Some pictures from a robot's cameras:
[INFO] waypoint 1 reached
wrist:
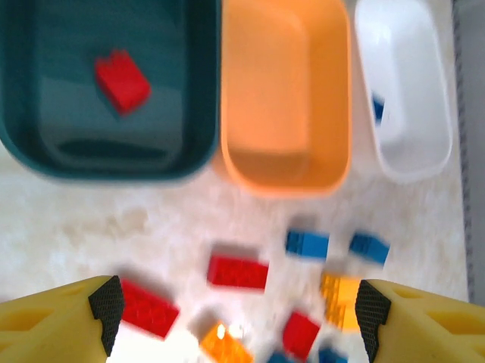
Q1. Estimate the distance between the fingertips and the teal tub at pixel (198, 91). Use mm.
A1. 243

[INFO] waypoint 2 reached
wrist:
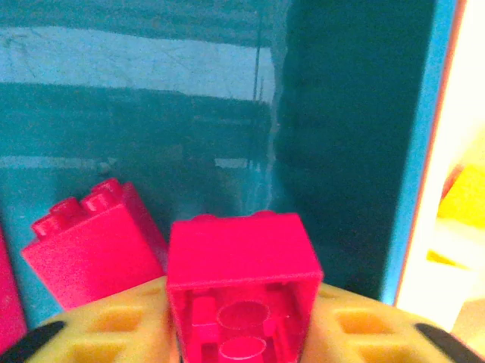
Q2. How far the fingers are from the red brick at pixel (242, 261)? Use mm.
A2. 33

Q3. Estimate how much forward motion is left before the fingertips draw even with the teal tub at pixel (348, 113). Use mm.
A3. 23

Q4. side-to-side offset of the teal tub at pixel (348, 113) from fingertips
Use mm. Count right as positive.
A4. 33

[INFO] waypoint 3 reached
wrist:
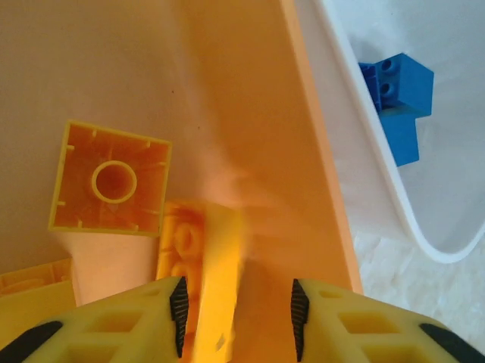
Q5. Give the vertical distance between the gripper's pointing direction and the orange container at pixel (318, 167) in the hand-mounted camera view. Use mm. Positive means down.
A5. -29

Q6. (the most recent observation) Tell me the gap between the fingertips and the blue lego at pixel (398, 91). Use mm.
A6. 164

